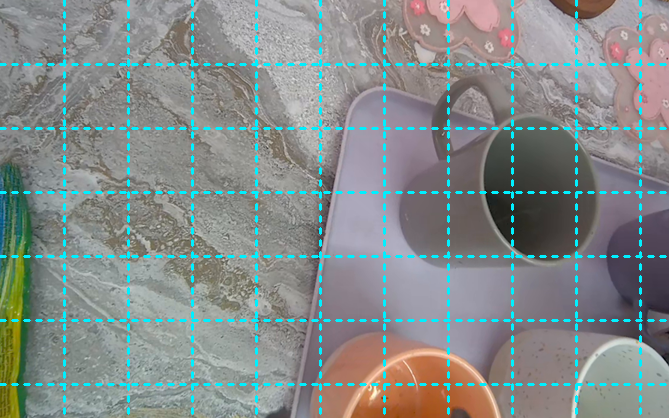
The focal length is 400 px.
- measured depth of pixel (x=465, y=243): 231 millimetres.
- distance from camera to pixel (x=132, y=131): 280 millimetres.
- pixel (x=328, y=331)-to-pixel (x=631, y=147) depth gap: 96 millimetres.
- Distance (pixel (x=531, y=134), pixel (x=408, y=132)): 112 millimetres.
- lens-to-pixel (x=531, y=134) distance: 227 millimetres.
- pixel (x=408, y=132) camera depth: 322 millimetres.
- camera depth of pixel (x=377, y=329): 292 millimetres.
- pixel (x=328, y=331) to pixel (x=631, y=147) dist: 351 millimetres.
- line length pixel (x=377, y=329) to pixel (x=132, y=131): 212 millimetres.
